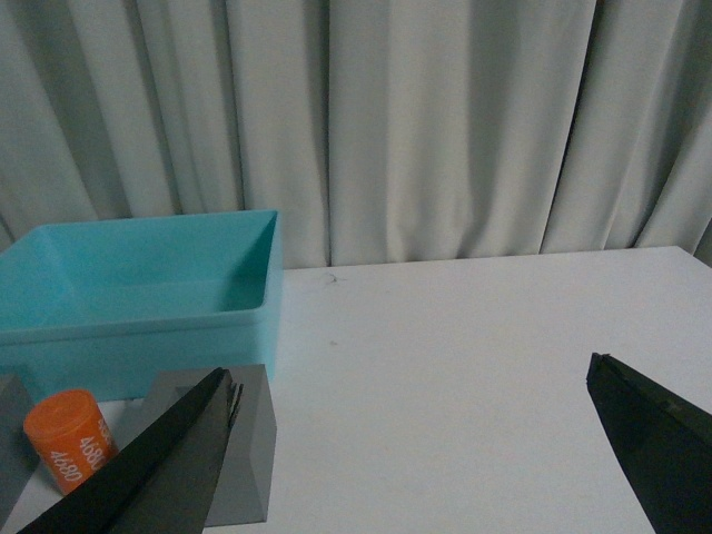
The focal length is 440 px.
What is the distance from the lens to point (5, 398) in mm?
344

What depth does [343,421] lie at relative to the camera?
411 mm

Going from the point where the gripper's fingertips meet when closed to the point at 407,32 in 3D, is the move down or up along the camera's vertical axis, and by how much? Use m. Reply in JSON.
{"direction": "up", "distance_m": 0.288}

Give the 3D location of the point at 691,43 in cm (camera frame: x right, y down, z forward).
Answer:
(39.9, -27.2, 52.4)

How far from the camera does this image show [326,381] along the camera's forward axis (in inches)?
17.98

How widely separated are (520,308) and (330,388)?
0.858 ft

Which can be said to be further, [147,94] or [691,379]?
[147,94]

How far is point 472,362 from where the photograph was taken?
47.3 cm

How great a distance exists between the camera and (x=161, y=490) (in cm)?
7.1

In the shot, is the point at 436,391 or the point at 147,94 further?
the point at 147,94

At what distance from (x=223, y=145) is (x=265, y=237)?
12.7cm

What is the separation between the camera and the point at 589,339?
0.497 m

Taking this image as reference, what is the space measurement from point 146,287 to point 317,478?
391 millimetres

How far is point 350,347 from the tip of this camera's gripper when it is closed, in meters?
0.404

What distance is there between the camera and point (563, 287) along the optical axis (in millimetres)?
588

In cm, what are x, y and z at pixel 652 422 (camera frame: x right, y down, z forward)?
(5.4, 2.8, 8.1)

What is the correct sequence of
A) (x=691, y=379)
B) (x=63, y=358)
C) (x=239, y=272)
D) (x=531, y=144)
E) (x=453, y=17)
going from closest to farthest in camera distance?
(x=63, y=358), (x=691, y=379), (x=453, y=17), (x=531, y=144), (x=239, y=272)

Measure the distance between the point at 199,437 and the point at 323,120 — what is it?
513 mm

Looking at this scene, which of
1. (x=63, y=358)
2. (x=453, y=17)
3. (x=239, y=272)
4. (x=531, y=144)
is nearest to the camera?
(x=63, y=358)

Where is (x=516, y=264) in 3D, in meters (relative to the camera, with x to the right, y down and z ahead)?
(0.232, -0.012, 0.641)

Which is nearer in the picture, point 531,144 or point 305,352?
point 305,352

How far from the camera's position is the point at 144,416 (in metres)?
0.323

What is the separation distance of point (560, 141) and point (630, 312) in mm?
227

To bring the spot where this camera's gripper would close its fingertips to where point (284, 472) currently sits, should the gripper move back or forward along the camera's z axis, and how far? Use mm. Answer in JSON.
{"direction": "forward", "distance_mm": 268}

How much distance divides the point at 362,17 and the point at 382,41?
32 mm

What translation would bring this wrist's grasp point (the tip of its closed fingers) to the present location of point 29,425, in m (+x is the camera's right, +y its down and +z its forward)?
(-0.241, 0.087, 0.213)

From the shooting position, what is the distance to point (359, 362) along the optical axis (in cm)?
48.0
